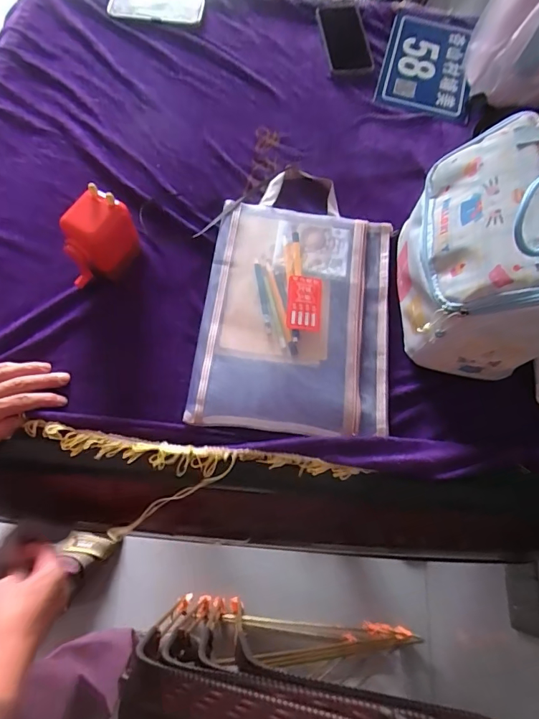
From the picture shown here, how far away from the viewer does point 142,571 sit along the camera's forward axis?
1.31 metres

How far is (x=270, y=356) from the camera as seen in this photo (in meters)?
0.55

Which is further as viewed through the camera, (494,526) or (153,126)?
(153,126)

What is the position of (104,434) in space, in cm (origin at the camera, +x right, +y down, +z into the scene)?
(-19.1, 8.7, 50.7)

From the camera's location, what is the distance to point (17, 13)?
725 mm

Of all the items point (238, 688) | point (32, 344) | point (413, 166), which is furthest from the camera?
point (413, 166)

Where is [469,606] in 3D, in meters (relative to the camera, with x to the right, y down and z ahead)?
(0.494, 0.611, 1.085)

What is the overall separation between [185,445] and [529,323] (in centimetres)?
38.2

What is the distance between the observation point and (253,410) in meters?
0.53

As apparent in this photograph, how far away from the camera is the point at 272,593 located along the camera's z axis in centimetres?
127.4

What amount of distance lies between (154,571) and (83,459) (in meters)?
0.97

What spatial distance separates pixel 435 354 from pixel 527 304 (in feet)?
0.45

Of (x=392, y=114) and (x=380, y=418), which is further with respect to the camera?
(x=392, y=114)

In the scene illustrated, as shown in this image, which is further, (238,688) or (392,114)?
(392,114)

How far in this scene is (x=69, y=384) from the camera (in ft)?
1.75

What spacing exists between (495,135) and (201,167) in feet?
1.31

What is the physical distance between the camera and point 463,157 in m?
0.49

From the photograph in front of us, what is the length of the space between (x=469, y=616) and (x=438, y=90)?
1153 millimetres

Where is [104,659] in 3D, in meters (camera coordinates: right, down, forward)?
(-0.328, 0.595, 0.871)

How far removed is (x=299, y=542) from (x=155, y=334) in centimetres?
32.8

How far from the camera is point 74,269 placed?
1.925ft

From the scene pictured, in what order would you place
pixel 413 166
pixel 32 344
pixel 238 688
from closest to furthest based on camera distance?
pixel 238 688 < pixel 32 344 < pixel 413 166

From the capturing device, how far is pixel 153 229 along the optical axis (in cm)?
61.6
